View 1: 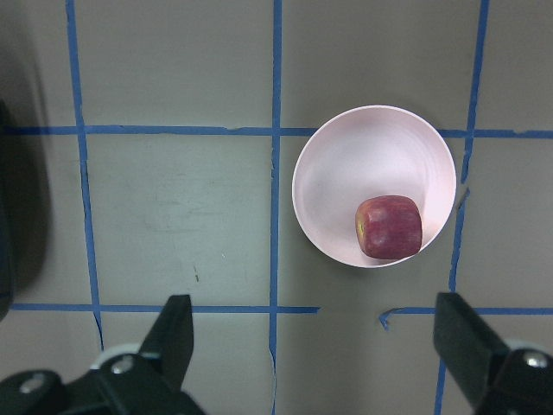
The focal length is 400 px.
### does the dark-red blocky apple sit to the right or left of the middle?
right

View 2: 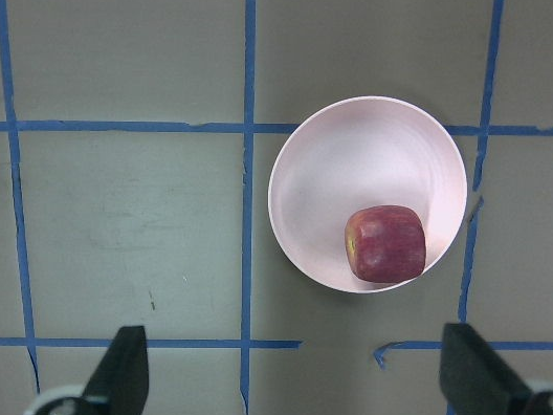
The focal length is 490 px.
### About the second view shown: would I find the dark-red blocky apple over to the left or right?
right

